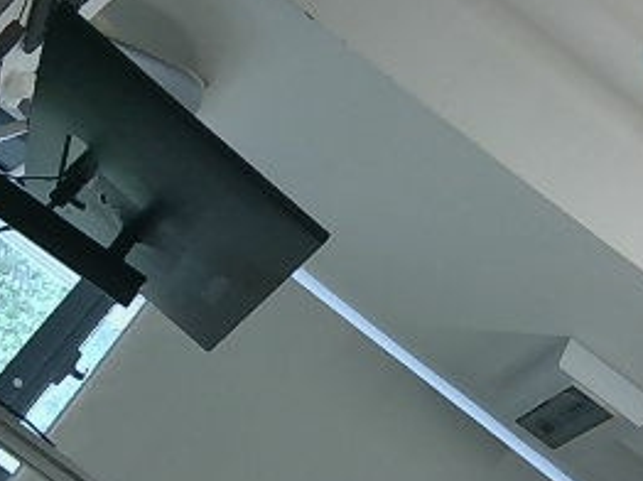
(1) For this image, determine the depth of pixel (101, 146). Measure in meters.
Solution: It's 1.120 m away.
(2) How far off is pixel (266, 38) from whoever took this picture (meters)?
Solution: It's roughly 2.470 m from the lens.
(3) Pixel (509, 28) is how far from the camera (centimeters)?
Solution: Pixel (509, 28) sits about 257.1 cm away.
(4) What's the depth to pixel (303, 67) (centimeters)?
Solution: Pixel (303, 67) sits about 247.7 cm away.
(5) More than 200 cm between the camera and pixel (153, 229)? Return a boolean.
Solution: false
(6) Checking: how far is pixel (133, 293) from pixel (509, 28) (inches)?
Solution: I'd say 62.6 in.
